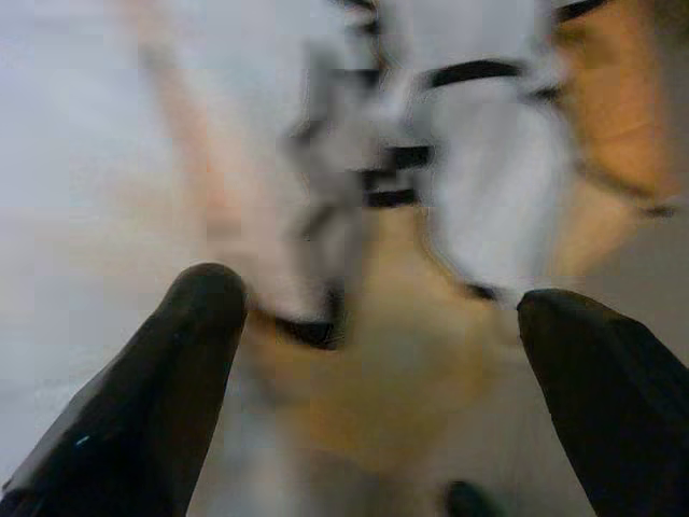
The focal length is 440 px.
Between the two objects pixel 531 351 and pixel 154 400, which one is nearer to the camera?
pixel 154 400

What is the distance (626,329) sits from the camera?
0.07 meters

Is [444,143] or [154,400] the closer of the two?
[154,400]

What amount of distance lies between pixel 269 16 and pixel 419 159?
2.51 inches

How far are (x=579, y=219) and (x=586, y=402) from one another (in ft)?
0.50

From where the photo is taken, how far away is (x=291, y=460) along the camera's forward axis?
0.407 feet

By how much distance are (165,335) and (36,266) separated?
5.6 cm

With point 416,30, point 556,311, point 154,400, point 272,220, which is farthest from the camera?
point 416,30

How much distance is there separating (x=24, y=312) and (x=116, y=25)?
0.269ft

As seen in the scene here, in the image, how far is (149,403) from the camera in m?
0.06

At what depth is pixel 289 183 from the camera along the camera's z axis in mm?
118

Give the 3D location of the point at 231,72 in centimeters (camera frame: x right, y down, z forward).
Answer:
(-3.1, -5.1, 11.7)

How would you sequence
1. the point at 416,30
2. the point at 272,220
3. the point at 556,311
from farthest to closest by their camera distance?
the point at 416,30, the point at 272,220, the point at 556,311

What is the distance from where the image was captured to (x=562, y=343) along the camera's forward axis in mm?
86

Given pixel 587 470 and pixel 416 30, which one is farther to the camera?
pixel 416 30

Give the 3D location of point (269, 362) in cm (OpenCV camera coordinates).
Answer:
(-2.1, 2.7, 12.0)

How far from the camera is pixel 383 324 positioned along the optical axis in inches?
5.31

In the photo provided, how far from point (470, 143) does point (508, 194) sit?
0.03 meters

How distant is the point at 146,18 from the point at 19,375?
9.4cm

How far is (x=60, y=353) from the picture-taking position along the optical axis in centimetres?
10.0

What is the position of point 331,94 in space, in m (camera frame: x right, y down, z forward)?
(-0.005, -0.050, 0.130)

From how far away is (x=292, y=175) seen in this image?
4.68 inches

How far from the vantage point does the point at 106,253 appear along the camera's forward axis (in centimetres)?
10.9
